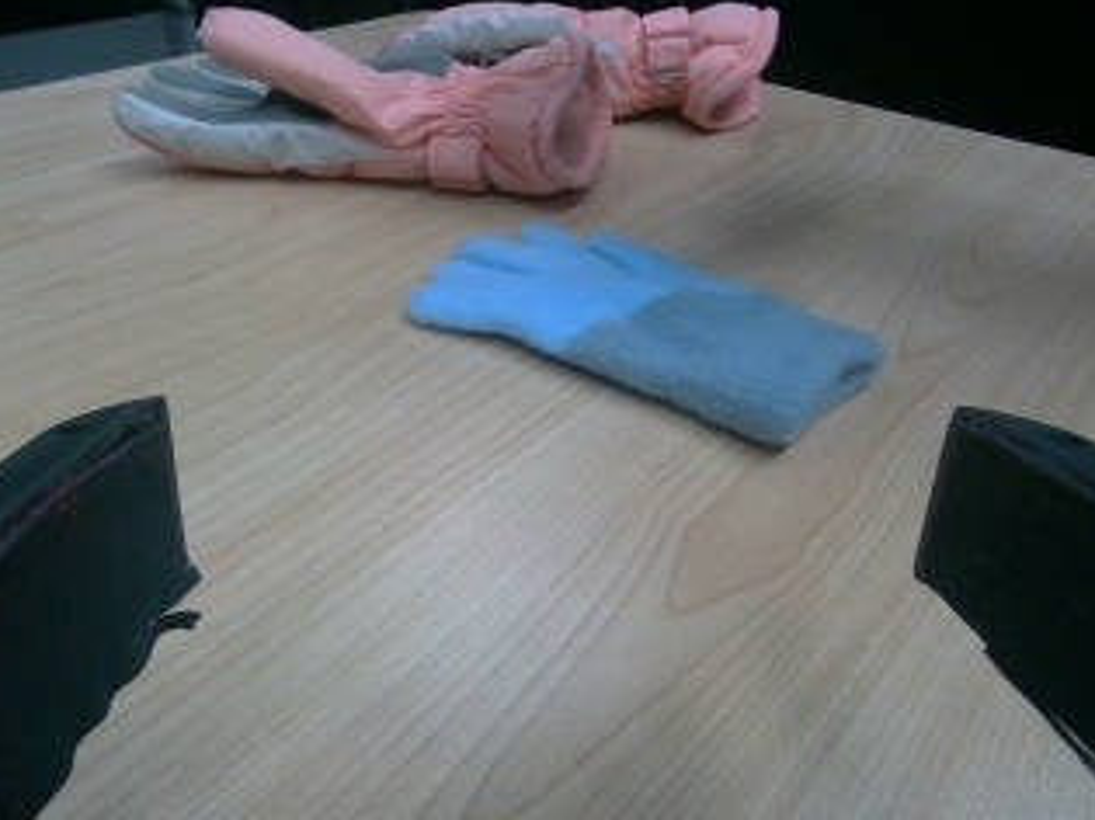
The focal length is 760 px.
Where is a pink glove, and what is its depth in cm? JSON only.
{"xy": [502, 126], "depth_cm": 28.4}
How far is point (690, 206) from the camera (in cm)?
31.2
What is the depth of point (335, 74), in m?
0.30
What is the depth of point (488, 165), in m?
0.30
